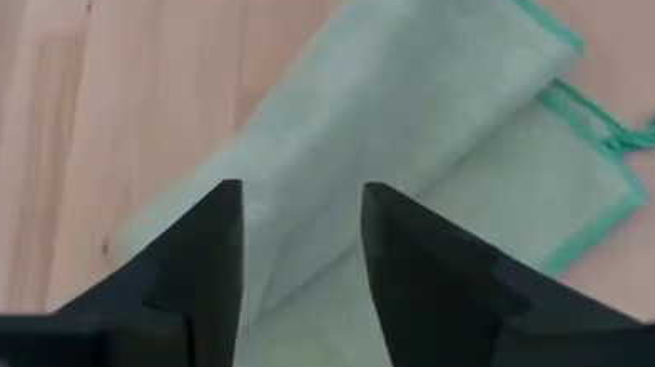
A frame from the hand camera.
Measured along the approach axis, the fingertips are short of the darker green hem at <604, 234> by 4 inches.
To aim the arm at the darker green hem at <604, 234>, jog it 5 inches to the right and 3 inches down.
